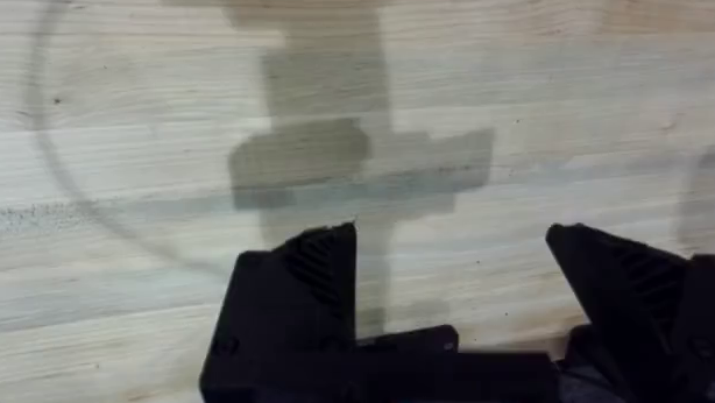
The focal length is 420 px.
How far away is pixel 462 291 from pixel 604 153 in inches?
6.48

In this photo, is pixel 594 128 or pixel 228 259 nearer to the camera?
pixel 228 259

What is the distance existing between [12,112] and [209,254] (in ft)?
0.468

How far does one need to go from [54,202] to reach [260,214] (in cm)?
12.8

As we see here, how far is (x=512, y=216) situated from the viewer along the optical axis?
354 mm

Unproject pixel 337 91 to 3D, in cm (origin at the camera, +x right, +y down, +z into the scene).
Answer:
(-1.4, -7.3, 28.2)

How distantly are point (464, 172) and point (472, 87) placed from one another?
0.210 feet

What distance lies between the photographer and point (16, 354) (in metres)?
0.301

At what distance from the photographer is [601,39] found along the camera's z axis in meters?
0.310

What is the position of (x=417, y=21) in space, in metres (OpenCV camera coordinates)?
(0.039, -0.117, 0.276)

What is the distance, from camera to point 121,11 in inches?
9.36

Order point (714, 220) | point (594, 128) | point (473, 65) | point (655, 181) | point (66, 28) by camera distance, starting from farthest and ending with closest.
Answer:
point (714, 220)
point (655, 181)
point (594, 128)
point (473, 65)
point (66, 28)

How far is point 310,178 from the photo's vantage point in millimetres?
301

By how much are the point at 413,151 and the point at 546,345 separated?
25.9 centimetres

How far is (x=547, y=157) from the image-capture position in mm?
339

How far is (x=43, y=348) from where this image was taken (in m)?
0.305

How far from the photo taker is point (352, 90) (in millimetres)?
284

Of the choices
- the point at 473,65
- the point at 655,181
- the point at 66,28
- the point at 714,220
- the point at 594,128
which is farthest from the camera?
the point at 714,220

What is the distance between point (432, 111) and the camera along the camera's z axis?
0.992 ft

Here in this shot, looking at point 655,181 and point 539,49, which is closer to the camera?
point 539,49

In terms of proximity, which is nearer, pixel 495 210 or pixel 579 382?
pixel 495 210

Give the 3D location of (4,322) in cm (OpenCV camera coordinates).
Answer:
(-24.3, 8.3, 29.1)

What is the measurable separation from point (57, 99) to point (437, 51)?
236mm
